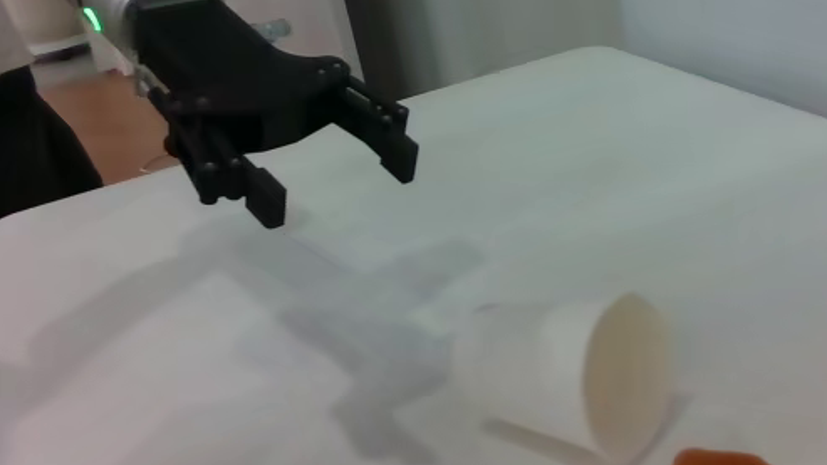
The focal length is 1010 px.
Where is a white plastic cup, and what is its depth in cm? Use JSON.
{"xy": [576, 373], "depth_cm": 45.4}
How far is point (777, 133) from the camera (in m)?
0.810
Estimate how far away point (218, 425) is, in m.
0.538
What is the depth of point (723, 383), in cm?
51.5
